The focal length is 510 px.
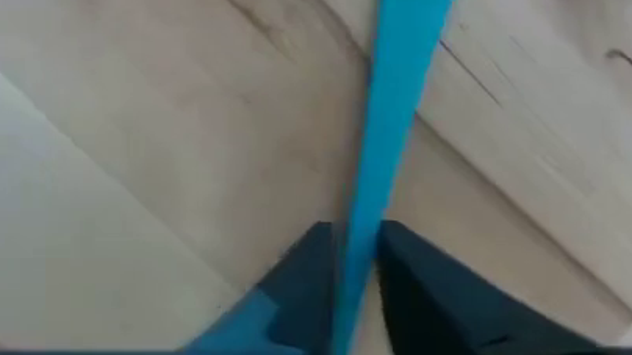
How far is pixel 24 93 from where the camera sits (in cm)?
10.3

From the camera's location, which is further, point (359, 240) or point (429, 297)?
point (359, 240)

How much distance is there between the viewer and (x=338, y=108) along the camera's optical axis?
0.106m

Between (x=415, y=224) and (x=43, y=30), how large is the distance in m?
0.087

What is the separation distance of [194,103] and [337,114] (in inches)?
1.16

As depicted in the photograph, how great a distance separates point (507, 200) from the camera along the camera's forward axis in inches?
4.29

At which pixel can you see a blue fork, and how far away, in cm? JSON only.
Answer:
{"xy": [407, 86], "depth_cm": 10.0}

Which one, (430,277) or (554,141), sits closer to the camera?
(430,277)

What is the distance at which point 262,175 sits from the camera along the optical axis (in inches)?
4.20

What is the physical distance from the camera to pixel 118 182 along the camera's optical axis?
4.17 inches

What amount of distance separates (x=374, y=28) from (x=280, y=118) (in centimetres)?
2.6

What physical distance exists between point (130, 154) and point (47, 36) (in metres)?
0.029

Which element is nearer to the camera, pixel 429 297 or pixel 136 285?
pixel 429 297

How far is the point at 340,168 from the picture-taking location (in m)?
0.107

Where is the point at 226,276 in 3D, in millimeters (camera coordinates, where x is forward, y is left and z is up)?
(109, 19, -21)

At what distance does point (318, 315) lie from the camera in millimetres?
68

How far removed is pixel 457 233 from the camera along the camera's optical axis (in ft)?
0.359

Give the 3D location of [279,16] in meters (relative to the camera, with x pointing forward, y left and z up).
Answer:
(0.104, 0.008, 0.033)
